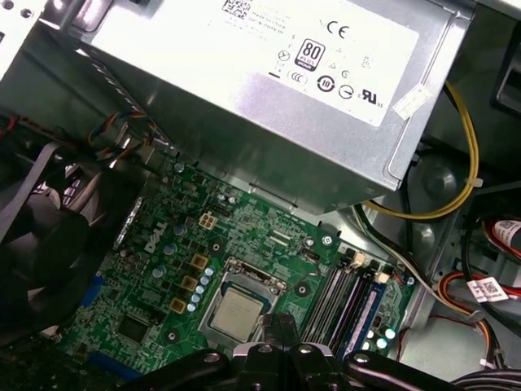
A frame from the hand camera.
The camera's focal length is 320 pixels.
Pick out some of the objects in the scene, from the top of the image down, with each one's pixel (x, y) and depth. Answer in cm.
black cooling fan: [61, 211], 15.2 cm
green motherboard: [199, 258], 24.8 cm
silver cpu processor: [245, 293], 24.5 cm

